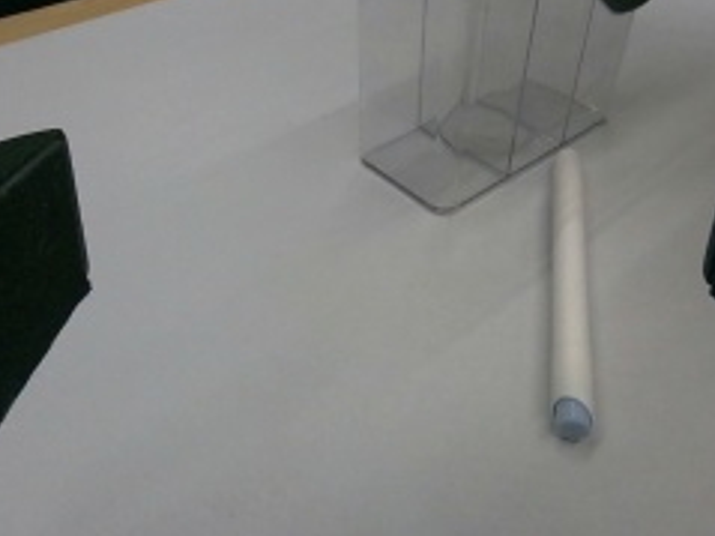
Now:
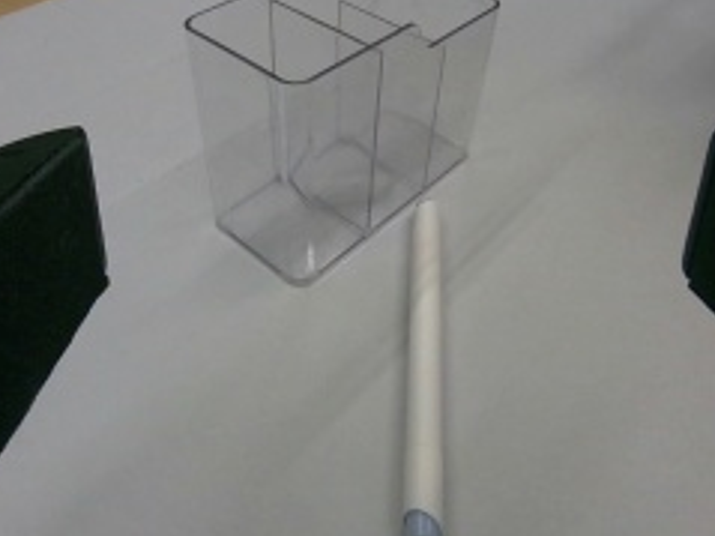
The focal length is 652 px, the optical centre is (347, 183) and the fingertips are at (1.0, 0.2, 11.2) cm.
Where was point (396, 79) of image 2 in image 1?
[546, 29]
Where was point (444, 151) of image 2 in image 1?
[583, 114]
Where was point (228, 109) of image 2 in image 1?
[382, 55]
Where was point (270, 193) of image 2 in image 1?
[414, 139]
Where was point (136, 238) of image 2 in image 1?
[282, 171]
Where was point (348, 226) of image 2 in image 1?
[490, 169]
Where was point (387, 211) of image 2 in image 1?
[527, 159]
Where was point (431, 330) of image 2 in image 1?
[576, 252]
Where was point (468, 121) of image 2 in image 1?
[605, 93]
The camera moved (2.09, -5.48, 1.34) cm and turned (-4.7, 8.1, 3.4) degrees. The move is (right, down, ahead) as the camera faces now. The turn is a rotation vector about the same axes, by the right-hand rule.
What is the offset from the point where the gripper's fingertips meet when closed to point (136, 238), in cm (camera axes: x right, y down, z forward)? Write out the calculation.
Same point in image 1: (282, 171)
Lens distortion: small
With the camera's turn undone = (282, 171) rotated by (4.7, -8.1, -3.4) degrees = (184, 123)
Parallax in y = 123 - 238 = -115 px
Pixels from centre = 123 - 183 = -60 px
Depth = (focal length * move down - pixels from centre * move ahead) / parallax = (652 * (-5.48) - (-60) * 1.34) / (-115) = (-3572.96 - (-80.4)) / (-115) = -3492.56 / (-115) = 30.4 cm
Right of the camera = (x - centre x) * depth / focal length = (136 - 347) * 30.4 / 652 = -9.8 cm
Down from the camera = (y - centre y) * depth / focal length = (238 - 183) * 30.4 / 652 = 2.6 cm
Offset = (right, down, depth) - fingertips = (-9.8, 2.6, 30.4) - (1.0, 0.2, 11.2) = (-10.8, 2.4, 19.2) cm
Would the fingertips close on that exact spot? no
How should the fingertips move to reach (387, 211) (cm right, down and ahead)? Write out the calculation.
Same point in image 1: (527, 159)
Lens distortion: small
With the camera's turn undone = (527, 159) rotated by (4.7, -8.1, -3.4) degrees = (429, 99)
Parallax in y = 99 - 211 = -112 px
Pixels from centre = 99 - 183 = -84 px
Depth = (focal length * move down - pixels from centre * move ahead) / parallax = (652 * (-5.48) - (-84) * 1.34) / (-112) = (-3572.96 - (-112.56)) / (-112) = -3460.4 / (-112) = 30.9 cm
Right of the camera = (x - centre x) * depth / focal length = (387 - 347) * 30.9 / 652 = 1.9 cm
Down from the camera = (y - centre y) * depth / focal length = (211 - 183) * 30.9 / 652 = 1.3 cm
Offset = (right, down, depth) - fingertips = (1.9, 1.3, 30.9) - (1.0, 0.2, 11.2) = (0.9, 1.1, 19.7) cm
Would the fingertips close on that exact spot? no
